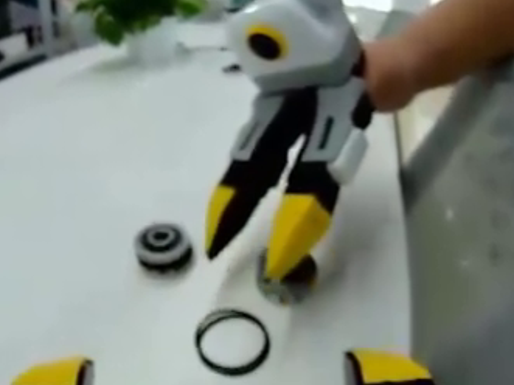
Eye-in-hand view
the small metal wheel seen at x=165, y=252 z distance from camera ... 23.1 centimetres.
the small metal wheel seen at x=165, y=252 width (real) ... 4.1 centimetres.
